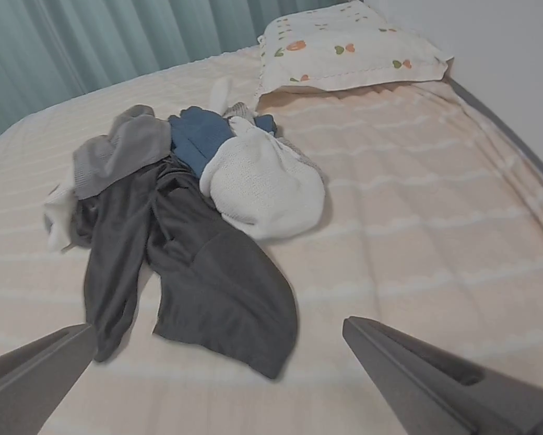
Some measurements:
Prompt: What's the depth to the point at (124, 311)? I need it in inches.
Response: 11.0 inches.

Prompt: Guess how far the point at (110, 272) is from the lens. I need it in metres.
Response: 0.295 metres.

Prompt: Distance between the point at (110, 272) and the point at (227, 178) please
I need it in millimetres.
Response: 188 millimetres.

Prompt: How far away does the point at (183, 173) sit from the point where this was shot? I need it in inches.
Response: 13.2 inches.

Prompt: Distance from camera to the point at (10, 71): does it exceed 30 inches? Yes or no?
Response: Yes.

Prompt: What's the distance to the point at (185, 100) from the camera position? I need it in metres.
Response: 0.702 metres.

